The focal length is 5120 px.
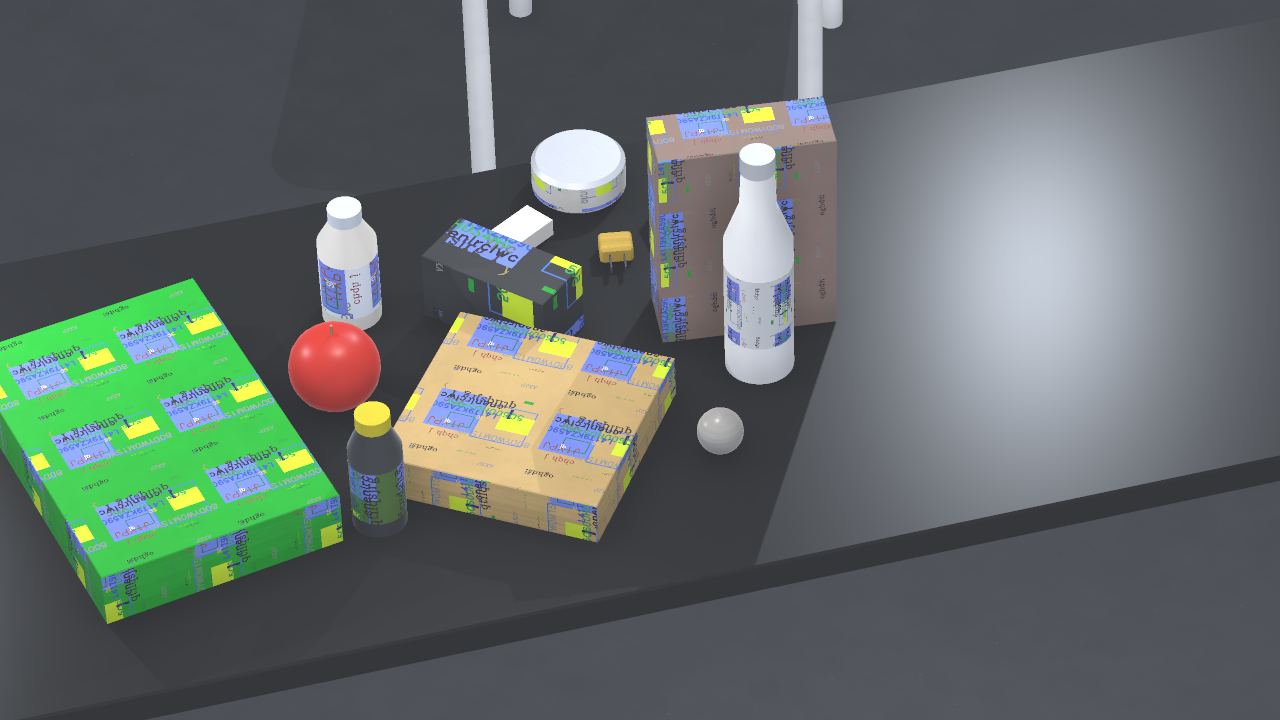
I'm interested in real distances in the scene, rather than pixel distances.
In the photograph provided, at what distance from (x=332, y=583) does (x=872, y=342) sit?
0.541 meters

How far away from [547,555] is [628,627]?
3.961 ft

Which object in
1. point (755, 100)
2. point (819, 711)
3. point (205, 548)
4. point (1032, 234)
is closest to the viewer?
point (205, 548)

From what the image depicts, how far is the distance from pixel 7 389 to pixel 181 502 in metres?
0.214

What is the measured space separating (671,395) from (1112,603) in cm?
119.9

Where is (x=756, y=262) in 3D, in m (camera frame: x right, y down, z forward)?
(0.098, -0.082, 4.318)

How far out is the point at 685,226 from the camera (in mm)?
4369

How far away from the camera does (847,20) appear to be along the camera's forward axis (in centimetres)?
623.7

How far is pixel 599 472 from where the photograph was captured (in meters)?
4.268

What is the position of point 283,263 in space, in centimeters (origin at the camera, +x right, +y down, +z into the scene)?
(-31.7, -8.6, 454.5)

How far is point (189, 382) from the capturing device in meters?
4.348

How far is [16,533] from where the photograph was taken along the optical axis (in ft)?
14.076

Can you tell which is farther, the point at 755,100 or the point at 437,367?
the point at 755,100

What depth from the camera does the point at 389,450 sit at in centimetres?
422.2

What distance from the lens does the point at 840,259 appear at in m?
4.531

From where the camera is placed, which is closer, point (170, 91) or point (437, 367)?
point (437, 367)

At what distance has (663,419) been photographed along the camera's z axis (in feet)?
14.364
